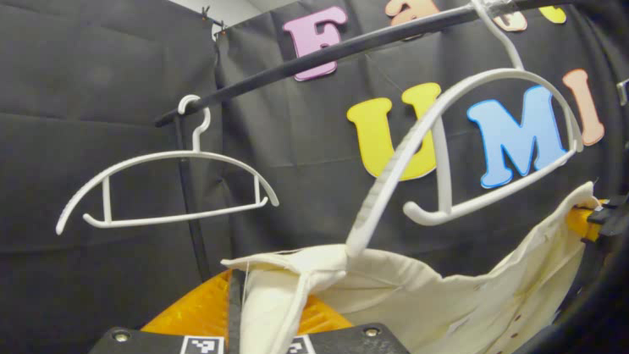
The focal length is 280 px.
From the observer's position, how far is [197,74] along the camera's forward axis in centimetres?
103.7

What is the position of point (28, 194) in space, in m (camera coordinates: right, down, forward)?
(-0.676, 0.098, 0.381)

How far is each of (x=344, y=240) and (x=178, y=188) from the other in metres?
0.60

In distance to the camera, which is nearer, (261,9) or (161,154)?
(161,154)

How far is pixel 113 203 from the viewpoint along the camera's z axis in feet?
2.04

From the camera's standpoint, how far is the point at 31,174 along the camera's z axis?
39.6 centimetres

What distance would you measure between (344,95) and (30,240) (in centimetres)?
113.8

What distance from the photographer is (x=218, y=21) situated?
4.107 ft

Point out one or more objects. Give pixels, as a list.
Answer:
- cream cotton shirt (463, 306)
- white plastic hanger (463, 146)

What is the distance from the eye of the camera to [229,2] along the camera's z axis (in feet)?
6.47

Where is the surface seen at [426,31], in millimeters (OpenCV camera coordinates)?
(140, -172, 247)

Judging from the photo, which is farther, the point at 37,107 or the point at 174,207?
the point at 174,207

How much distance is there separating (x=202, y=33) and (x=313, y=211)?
1133 mm

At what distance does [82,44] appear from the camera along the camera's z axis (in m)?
0.54

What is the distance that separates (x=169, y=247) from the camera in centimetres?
77.1

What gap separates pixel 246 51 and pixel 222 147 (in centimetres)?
55.9

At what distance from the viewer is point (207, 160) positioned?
99.2 centimetres

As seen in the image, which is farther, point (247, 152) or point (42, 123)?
point (247, 152)
